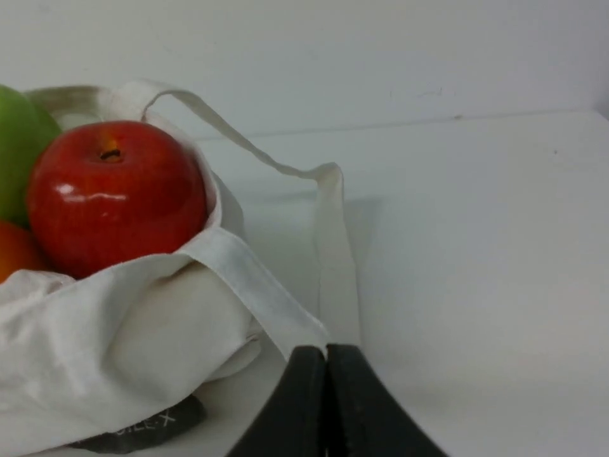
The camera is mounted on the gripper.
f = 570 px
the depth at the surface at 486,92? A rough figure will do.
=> 52cm
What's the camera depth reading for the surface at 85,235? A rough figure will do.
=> 24cm
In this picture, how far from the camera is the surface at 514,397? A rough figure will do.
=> 29cm
